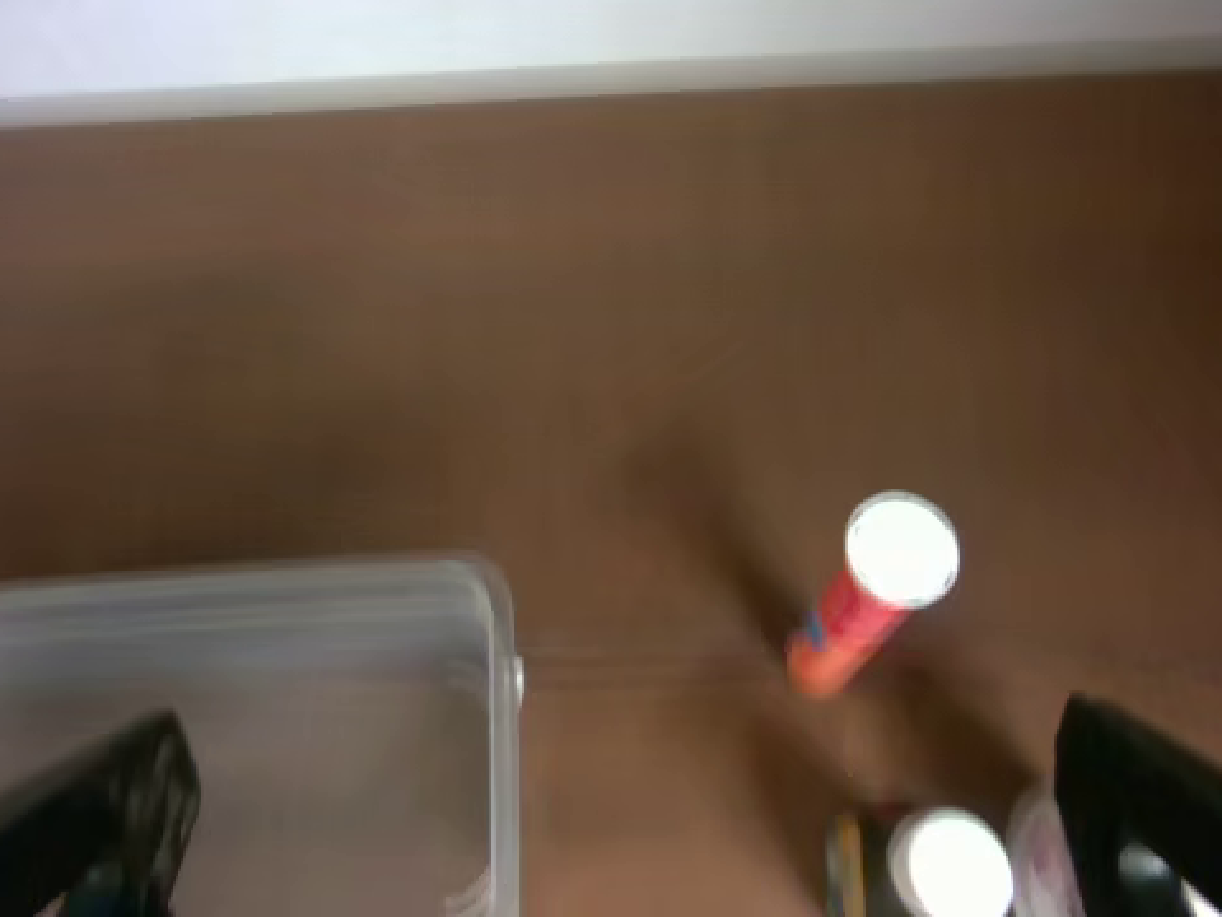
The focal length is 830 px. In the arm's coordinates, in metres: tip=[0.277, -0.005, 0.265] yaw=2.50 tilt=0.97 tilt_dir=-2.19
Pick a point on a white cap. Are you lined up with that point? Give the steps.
White cap: pixel (899, 533)
Going straight down, the gripper lands at: (614, 898)
Gap right in the picture ≈ 0.092 m
Gap up in the picture ≈ 0.094 m
Picture right, in the arm's axes = (cos(yaw), sin(yaw)) = (cos(2.50), sin(2.50)) = (-0.801, 0.598)
Picture up, in the arm's axes = (-sin(yaw), cos(yaw)) = (-0.598, -0.801)
Move = gap right × picture right + gap up × picture up = 0.092 × (-0.801, 0.598) + 0.094 × (-0.598, -0.801) = (-0.130, -0.020) m
Goal = tip + move = (0.277, -0.005) + (-0.130, -0.020) = (0.147, -0.025) m
Length of the move = √((-0.130)² + (-0.020)²) = 0.132 m
Lined up (within 0.02 m)? 0.132 ≥ 0.02, so no
